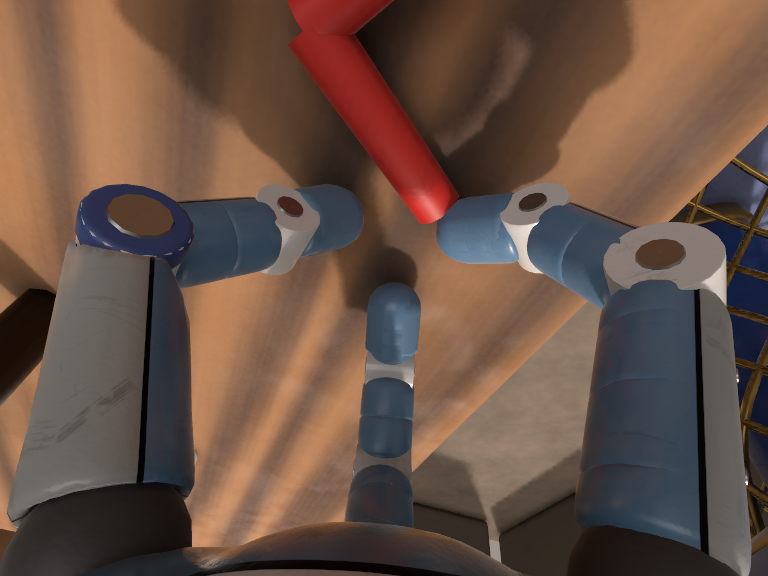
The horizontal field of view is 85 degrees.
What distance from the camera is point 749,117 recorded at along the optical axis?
4.09 inches

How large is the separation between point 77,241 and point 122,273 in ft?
0.05

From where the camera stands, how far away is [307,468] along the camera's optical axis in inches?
10.03

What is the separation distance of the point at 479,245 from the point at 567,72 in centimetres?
4.6

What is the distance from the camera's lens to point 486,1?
9.3 cm

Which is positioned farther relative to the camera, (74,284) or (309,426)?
(309,426)

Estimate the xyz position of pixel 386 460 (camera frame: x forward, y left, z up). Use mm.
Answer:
(129, -1, -53)

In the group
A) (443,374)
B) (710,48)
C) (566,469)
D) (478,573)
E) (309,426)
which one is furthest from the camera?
(566,469)

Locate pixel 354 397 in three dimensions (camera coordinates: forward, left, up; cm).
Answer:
(20.0, 1.4, -5.3)

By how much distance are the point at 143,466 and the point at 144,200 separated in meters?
0.05

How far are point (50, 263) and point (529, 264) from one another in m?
0.17

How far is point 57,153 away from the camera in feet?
0.42

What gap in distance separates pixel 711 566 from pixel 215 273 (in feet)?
0.28

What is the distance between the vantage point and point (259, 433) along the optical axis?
0.23 m

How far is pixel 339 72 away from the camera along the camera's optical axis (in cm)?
9.3

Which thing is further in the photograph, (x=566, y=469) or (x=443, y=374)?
(x=566, y=469)

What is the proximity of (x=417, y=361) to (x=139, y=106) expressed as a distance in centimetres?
13.2

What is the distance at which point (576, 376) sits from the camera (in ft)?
4.52

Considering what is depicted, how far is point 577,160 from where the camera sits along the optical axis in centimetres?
11.5

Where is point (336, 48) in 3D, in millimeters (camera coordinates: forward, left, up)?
(91, 10, 52)

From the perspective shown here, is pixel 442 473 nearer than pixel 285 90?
No

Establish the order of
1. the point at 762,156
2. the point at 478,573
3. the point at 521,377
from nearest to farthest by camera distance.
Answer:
the point at 478,573, the point at 762,156, the point at 521,377

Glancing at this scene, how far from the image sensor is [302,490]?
0.909ft
